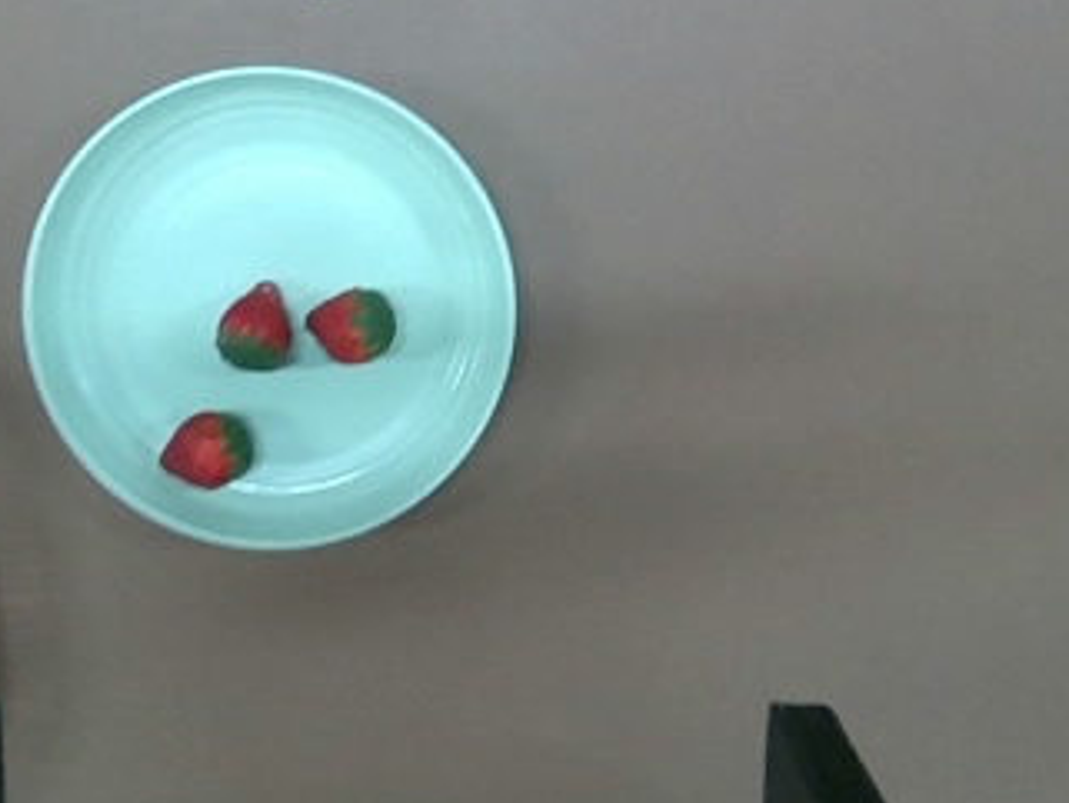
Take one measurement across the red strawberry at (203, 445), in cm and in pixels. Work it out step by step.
Real span: about 3.4 cm
Edge pixels: (173, 430), (247, 468)
Apparent span = sqrt((247 - 173)^2 + (468 - 430)^2) = 83 px
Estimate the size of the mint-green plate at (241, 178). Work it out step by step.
Real span: about 19.7 cm
Edge pixels: (24, 308), (514, 308)
Apparent span = 514 - 24 = 490 px
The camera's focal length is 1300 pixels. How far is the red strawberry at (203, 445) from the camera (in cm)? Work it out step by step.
Distance = focal length * real span / apparent span = 1300 * 3.4 / 83 = 53.3 cm
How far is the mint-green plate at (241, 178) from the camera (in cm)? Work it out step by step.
Distance = focal length * real span / apparent span = 1300 * 19.7 / 490 = 52.3 cm
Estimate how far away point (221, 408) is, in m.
0.543
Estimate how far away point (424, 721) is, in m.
0.568
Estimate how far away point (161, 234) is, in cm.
53.5
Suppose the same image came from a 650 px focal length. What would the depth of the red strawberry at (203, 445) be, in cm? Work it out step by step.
Distance = focal length * real span / apparent span = 650 * 3.4 / 83 = 26.6 cm
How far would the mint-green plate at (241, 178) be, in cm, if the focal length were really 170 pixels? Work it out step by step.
Distance = focal length * real span / apparent span = 170 * 19.7 / 490 = 6.8 cm
